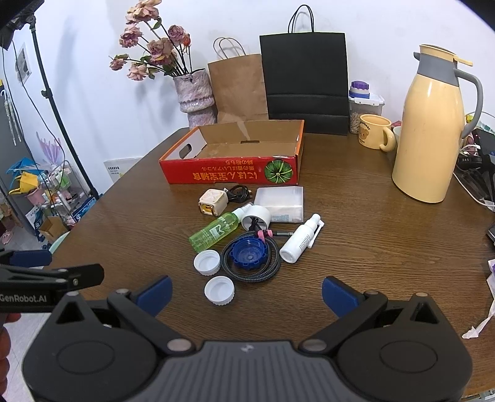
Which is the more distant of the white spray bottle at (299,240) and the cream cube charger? Of the white spray bottle at (299,240) and the cream cube charger, the one farther from the camera is the cream cube charger.
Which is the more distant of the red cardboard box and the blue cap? Of the red cardboard box and the blue cap, the one farther from the camera is the red cardboard box.
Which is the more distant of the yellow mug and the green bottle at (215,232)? Of the yellow mug and the green bottle at (215,232), the one farther from the camera is the yellow mug.
